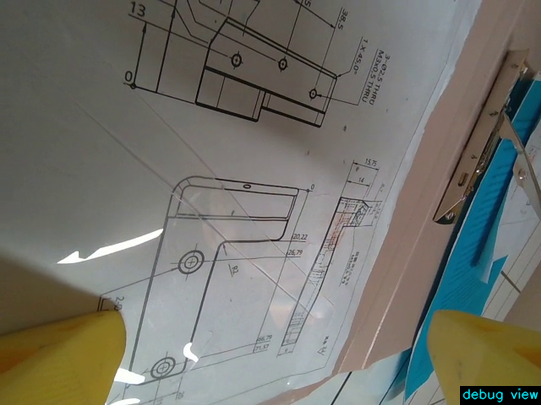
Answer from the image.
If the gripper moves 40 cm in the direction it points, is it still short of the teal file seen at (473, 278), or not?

No.

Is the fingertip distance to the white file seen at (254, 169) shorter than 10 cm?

Yes.

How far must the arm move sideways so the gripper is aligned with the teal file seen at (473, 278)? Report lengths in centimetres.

18.5 cm to the right.

